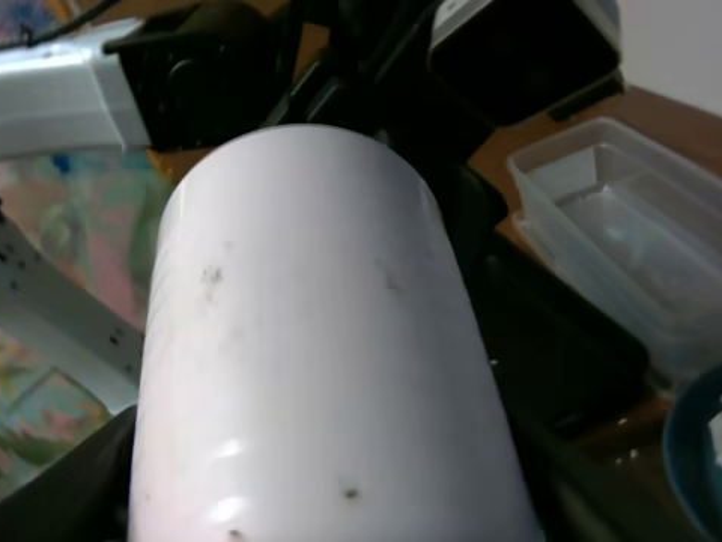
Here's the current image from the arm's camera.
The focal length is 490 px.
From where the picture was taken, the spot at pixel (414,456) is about 6.5 cm away.
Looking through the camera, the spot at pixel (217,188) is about 9.3 cm away.
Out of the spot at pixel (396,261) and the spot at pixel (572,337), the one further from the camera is the spot at pixel (572,337).
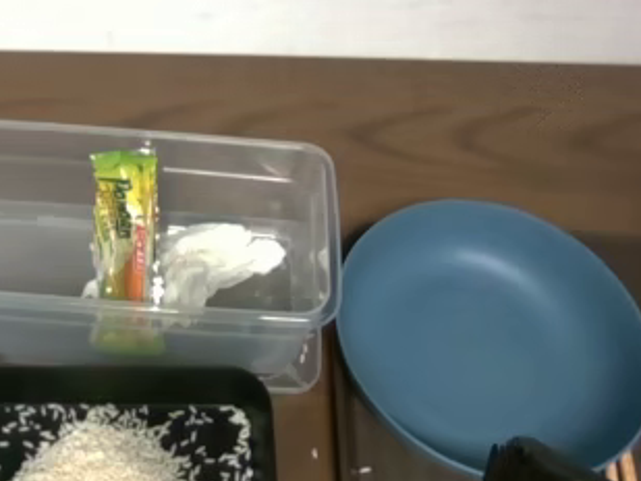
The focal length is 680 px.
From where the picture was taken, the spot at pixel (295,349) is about 42.3 cm away.
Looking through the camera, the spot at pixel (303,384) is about 45.8 cm away.
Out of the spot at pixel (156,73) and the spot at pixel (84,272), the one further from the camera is the spot at pixel (156,73).
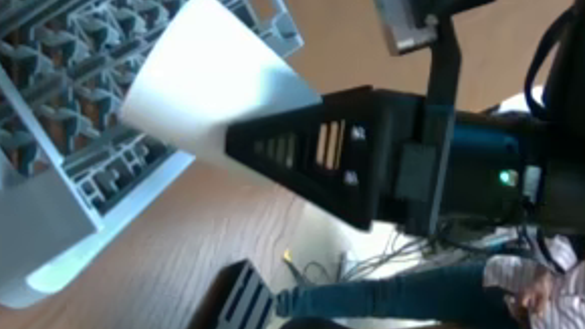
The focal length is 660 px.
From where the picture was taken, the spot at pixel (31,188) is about 38.2 cm away.
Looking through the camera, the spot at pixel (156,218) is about 59.9 cm away.
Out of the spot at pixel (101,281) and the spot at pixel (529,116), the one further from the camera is the spot at pixel (101,281).
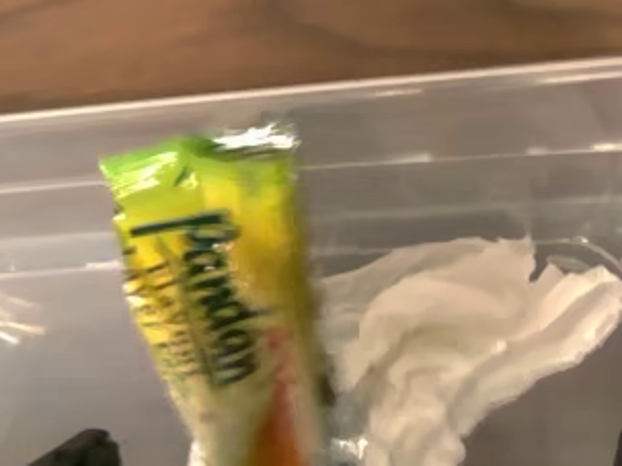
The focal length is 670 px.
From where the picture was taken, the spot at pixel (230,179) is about 16.5 cm away.
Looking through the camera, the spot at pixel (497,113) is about 16.0 cm away.
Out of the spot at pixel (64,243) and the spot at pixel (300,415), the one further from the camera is the spot at pixel (64,243).
